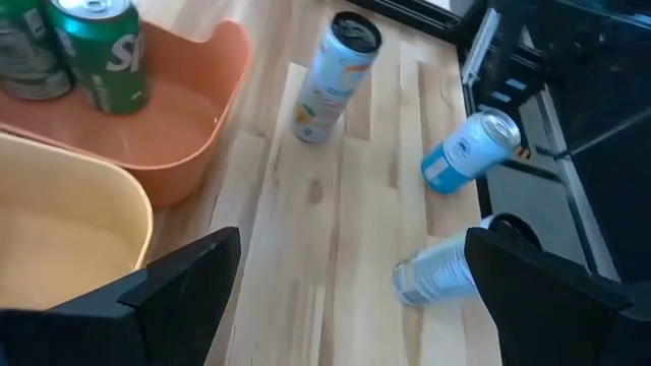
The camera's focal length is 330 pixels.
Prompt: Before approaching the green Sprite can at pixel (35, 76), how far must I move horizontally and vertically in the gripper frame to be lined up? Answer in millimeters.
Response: To center the green Sprite can at pixel (35, 76) on the tool axis, the gripper moves 282mm left and 47mm up.

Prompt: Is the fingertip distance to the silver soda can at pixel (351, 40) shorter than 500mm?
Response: yep

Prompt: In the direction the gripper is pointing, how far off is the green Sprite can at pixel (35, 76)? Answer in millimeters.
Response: The green Sprite can at pixel (35, 76) is 221mm ahead.

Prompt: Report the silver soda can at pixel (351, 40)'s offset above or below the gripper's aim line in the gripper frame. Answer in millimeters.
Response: The up/down offset of the silver soda can at pixel (351, 40) from the tool axis, in the tool frame, is 79mm up.

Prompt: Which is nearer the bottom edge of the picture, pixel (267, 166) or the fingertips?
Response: The fingertips are nearer the bottom of the picture than pixel (267, 166).

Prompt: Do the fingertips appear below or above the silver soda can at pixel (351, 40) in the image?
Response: In the image, the fingertips are below the silver soda can at pixel (351, 40).

